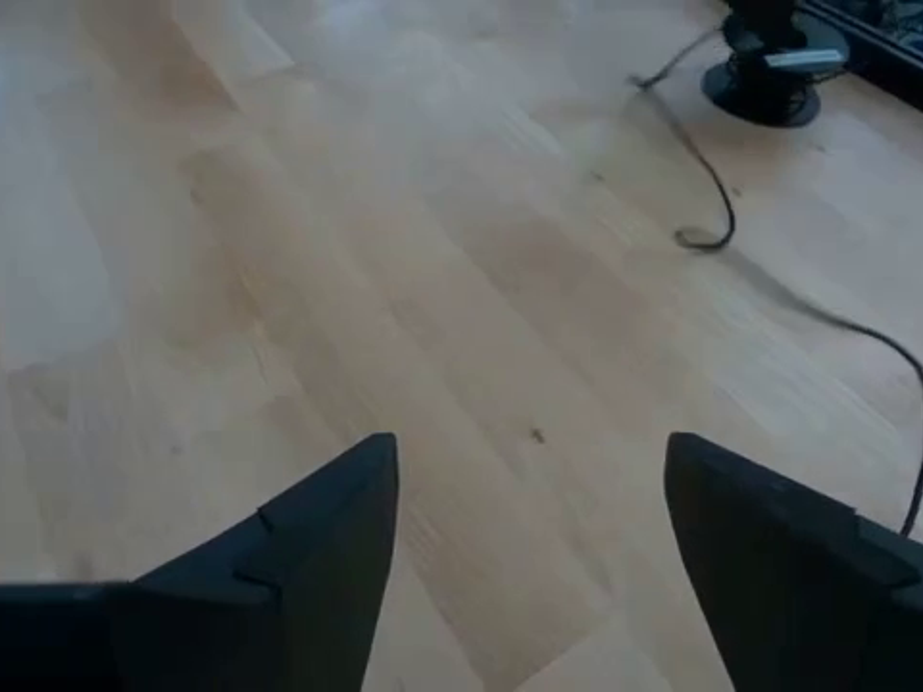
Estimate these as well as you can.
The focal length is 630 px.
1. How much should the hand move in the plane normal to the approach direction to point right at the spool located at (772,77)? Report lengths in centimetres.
Right 14.9 cm and up 7.5 cm
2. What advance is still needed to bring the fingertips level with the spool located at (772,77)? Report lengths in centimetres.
26.6 cm
